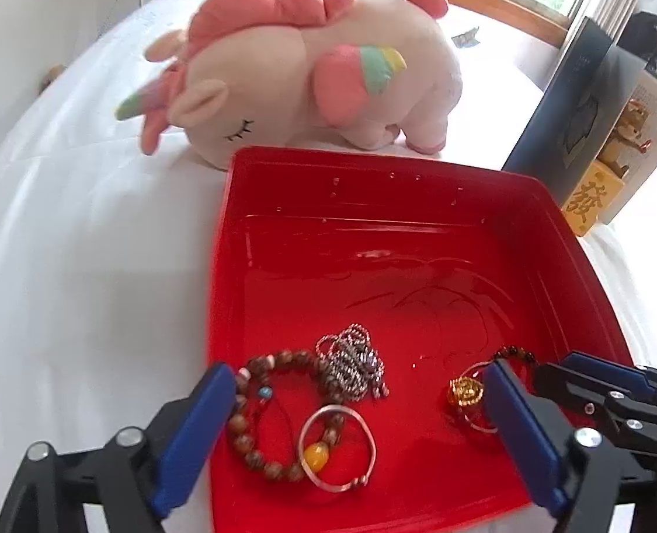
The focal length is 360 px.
[request] Is there a red tray in this image? Format: JSON
[reply] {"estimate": true}
[request] Tell me the distance from the viewpoint to the pink unicorn plush at <311, 71>. [inches] No need to be exact. Format: JSON
[reply] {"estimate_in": 9}
[request] Find the gold pendant and give the pixel. Format: JSON
[reply] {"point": [466, 395]}
[request] is the camera less than 20 in away from the spot at <81, 218>
Format: JSON
[reply] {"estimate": true}
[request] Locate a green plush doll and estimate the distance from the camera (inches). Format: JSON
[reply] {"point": null, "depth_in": null}
[request] How far is the spot at <480, 112> from the amber bead at <316, 458>? [inches] No need to be exact. Format: JSON
[reply] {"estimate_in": 20}
